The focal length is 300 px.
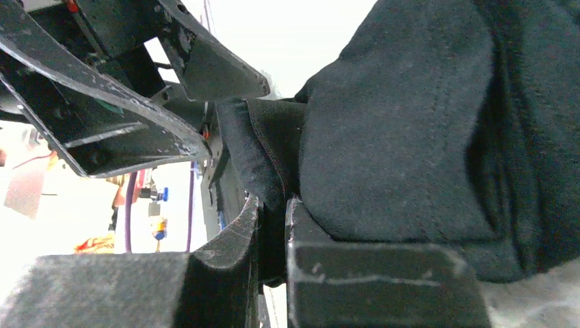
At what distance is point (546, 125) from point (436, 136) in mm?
26

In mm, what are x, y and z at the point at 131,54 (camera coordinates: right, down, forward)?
(-116, -76, 208)

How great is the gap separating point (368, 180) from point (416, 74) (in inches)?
1.52

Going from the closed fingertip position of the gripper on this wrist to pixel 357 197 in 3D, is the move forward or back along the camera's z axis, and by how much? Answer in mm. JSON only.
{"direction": "back", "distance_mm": 45}

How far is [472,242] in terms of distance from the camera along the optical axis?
0.250 feet

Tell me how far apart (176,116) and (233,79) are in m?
0.068

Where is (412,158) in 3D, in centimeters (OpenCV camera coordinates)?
(3.6, -0.1, 9.0)

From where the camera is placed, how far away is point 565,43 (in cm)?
6.1

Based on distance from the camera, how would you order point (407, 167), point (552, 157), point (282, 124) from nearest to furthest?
point (552, 157) < point (407, 167) < point (282, 124)

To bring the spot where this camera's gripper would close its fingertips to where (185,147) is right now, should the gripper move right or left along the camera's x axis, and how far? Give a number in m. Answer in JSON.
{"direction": "left", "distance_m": 0.051}

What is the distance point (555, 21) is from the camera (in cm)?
6.4

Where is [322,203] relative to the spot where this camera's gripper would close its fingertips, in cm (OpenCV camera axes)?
(1.6, -0.3, -3.1)

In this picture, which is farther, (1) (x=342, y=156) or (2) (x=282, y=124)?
(2) (x=282, y=124)

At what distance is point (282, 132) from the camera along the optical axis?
0.153 metres

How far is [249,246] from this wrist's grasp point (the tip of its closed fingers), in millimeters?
67

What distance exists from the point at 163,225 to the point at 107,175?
1.940 feet

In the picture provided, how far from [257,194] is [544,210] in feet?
0.341

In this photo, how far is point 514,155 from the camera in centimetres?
6.9

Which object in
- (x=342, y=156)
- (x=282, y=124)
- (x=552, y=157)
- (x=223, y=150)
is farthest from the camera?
(x=223, y=150)

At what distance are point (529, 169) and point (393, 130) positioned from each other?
42 mm

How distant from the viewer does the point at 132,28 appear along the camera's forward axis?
0.198 metres

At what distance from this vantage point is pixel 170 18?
0.196 meters

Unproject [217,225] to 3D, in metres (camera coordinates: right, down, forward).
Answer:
(-0.081, 0.065, 0.307)

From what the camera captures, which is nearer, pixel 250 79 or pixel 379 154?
pixel 379 154

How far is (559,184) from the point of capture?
6.1cm

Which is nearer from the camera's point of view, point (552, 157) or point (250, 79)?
point (552, 157)

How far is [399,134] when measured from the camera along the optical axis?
0.321 ft
